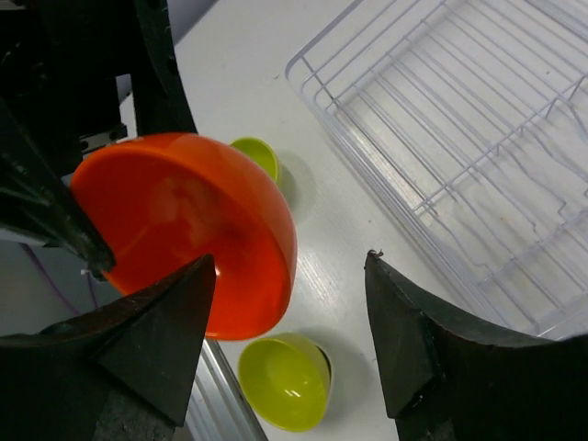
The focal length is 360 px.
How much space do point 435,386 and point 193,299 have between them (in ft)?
0.265

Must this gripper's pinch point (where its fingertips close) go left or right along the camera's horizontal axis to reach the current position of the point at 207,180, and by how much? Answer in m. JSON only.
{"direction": "left", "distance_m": 0.028}

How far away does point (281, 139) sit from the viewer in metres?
0.545

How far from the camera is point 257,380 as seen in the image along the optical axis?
443mm

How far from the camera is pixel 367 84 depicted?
0.506m

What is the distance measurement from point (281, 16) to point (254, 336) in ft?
1.868

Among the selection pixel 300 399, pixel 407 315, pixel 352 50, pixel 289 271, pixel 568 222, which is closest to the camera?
pixel 407 315

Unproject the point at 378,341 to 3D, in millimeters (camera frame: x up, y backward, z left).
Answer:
(-43, -126, -27)

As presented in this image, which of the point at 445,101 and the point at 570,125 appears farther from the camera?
the point at 445,101

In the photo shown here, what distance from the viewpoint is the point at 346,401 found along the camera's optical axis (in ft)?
1.446

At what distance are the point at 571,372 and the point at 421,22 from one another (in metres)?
0.548

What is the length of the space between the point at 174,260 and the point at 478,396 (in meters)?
0.166

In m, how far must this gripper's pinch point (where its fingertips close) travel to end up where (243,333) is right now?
0.050

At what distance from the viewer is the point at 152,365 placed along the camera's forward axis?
0.294 ft

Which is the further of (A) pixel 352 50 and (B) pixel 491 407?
(A) pixel 352 50

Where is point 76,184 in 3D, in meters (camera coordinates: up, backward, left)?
(0.015, -0.153, 0.096)

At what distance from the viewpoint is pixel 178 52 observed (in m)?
0.669

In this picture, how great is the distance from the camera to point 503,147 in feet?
1.384

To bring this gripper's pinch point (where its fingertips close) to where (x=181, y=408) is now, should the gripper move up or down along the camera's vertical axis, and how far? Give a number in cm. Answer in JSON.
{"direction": "down", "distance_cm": 4.0}

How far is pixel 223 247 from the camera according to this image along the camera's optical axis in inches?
7.64

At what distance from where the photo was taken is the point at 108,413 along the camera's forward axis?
72mm

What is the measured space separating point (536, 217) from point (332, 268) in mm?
244

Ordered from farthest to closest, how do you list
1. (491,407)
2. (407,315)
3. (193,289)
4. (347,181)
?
(347,181)
(193,289)
(407,315)
(491,407)

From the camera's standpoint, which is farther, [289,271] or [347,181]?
[347,181]

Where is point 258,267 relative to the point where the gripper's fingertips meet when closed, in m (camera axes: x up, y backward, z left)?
(-0.006, -0.030, 0.016)

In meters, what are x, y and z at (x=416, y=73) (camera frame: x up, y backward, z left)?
(0.195, -0.480, -0.154)

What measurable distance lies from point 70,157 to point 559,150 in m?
0.466
